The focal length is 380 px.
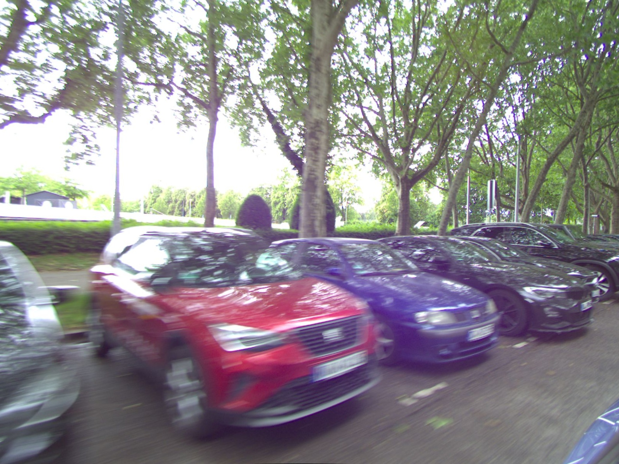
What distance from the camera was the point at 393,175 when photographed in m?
25.5

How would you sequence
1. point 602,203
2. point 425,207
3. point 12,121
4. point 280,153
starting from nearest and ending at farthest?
point 12,121 → point 280,153 → point 602,203 → point 425,207

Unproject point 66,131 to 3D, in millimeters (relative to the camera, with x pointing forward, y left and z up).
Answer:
(15166, 9754, 3888)

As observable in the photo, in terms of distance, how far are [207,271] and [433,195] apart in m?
72.7

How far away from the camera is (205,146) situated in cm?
1562

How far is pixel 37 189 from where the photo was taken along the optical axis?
61.0 metres

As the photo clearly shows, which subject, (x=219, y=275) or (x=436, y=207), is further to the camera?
(x=436, y=207)

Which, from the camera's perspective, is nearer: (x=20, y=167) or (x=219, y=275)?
(x=219, y=275)

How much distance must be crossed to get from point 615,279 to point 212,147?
1348 centimetres

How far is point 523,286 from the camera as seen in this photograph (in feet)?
18.0

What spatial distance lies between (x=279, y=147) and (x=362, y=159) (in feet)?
47.0

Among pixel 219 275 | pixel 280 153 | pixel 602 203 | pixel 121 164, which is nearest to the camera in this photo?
pixel 219 275

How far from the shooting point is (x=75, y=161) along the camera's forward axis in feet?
56.8

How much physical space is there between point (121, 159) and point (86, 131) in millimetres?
5054

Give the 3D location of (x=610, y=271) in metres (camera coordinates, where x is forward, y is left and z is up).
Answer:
(8.63, -6.65, -0.85)

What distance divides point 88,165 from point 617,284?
1912 centimetres

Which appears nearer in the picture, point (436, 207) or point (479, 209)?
point (479, 209)

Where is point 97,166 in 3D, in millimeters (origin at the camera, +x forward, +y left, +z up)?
(17227, 9643, 2882)

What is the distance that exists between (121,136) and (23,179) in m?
56.4

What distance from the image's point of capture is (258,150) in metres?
25.4

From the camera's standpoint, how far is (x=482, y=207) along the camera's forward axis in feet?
188

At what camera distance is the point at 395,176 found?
82.8 feet

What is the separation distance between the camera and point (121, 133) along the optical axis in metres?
13.1
